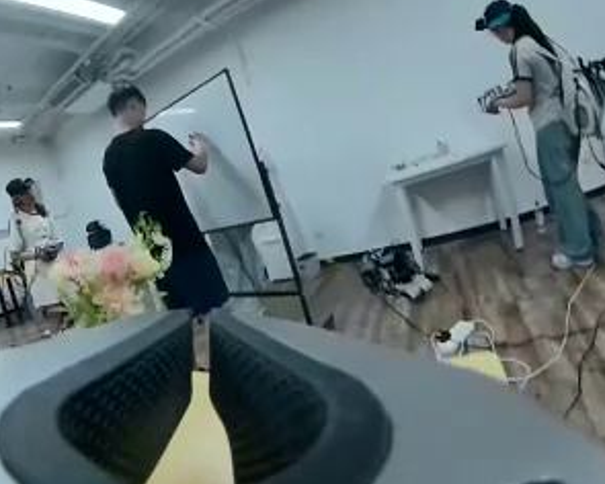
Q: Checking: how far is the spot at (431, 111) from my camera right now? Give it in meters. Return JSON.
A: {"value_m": 2.63}
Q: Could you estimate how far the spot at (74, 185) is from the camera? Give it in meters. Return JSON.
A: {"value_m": 4.66}
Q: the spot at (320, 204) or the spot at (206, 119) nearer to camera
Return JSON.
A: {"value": "spot at (206, 119)"}
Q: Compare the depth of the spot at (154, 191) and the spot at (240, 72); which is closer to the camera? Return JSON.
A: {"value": "spot at (154, 191)"}
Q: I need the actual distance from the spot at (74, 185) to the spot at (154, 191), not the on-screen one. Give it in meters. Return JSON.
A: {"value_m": 4.91}
